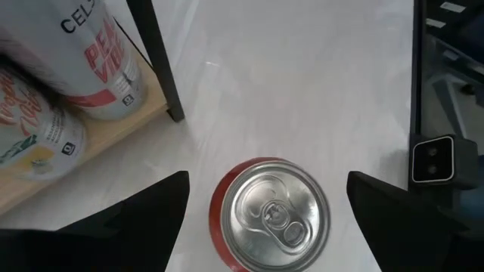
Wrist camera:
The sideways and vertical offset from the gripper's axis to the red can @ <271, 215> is 0.003m right and 0.016m down.
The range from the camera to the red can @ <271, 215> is 0.112m.
